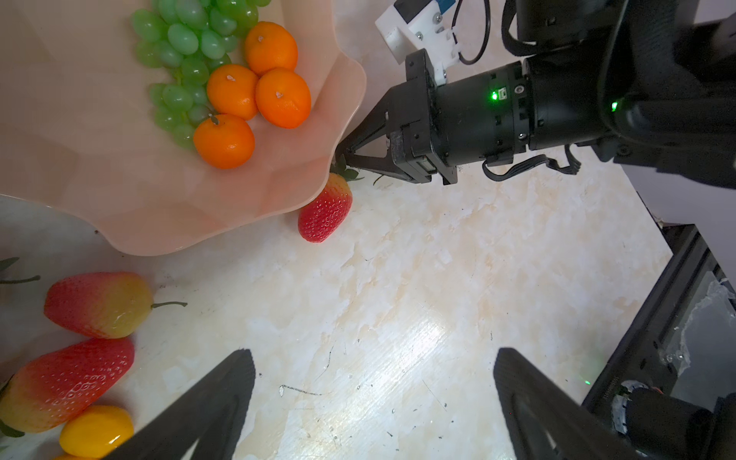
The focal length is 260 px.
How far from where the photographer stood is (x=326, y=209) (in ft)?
0.704

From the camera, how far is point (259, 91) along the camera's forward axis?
0.659 feet

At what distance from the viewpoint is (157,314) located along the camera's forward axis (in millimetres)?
192

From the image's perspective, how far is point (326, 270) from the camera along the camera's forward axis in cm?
23.5

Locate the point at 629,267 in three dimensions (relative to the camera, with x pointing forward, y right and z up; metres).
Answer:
(0.360, 0.365, -0.062)

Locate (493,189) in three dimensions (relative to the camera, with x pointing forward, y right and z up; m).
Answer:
(0.310, 0.149, 0.035)

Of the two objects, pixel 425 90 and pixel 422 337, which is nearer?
pixel 425 90

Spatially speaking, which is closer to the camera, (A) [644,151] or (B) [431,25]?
(A) [644,151]

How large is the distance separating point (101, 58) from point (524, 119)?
0.310 meters

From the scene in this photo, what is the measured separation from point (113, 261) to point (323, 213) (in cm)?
15.6

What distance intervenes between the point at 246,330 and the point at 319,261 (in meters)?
0.077

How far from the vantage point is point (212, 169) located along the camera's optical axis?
20.6 cm

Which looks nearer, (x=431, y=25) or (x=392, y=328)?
(x=431, y=25)

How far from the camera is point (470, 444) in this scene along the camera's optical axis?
249mm

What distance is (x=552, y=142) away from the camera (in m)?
0.166

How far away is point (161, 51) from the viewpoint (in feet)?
0.623

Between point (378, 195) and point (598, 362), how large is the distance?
33.6 cm
